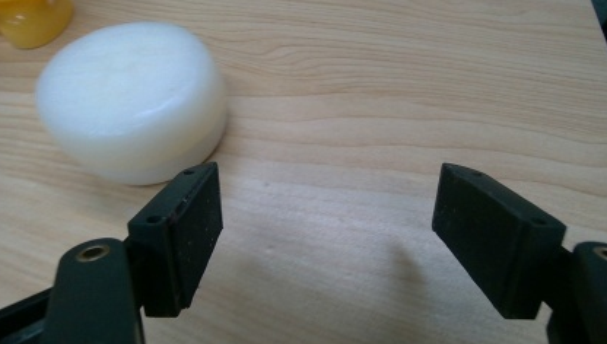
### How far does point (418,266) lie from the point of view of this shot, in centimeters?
About 11.6 cm

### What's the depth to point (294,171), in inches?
About 5.3 in

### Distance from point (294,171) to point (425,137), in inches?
About 2.5 in

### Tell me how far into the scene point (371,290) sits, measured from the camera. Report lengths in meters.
About 0.111 m

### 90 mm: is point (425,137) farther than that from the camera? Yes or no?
Yes

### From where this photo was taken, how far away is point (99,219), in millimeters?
About 124 mm

